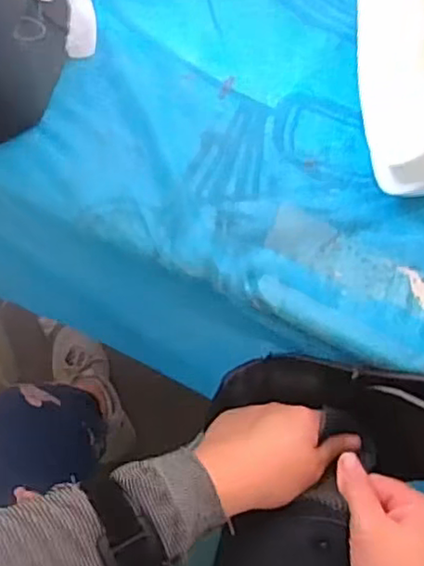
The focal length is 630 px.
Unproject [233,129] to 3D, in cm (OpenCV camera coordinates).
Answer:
(1.9, -14.0, 57.5)

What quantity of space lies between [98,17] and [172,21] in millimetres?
76

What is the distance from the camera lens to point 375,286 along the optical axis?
509mm

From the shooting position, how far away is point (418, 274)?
1.702 feet

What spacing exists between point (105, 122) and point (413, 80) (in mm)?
260

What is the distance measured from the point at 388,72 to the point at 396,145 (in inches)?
2.43

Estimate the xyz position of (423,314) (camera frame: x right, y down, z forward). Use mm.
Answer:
(160, 23, 501)

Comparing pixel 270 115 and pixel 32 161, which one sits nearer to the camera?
pixel 32 161

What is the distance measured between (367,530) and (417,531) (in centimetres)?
3.1

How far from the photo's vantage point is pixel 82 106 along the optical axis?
57.0 cm

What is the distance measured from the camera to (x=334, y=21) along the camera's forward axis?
25.99 inches

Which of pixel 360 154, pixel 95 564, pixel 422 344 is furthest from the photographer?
pixel 360 154

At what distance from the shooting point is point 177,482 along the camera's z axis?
41.3 cm

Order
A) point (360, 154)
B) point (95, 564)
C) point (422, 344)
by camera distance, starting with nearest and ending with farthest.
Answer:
point (95, 564) → point (422, 344) → point (360, 154)

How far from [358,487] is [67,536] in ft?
0.661

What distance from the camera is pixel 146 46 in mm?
620

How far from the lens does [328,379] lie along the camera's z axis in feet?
1.687

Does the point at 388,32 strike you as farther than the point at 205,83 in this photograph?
No

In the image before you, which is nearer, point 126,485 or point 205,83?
point 126,485

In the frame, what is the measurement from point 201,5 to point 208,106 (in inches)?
5.89

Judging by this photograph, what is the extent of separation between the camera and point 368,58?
539 mm

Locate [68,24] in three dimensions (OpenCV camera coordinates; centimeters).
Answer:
(-14.5, -26.2, 61.8)

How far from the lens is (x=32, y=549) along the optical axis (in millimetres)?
366
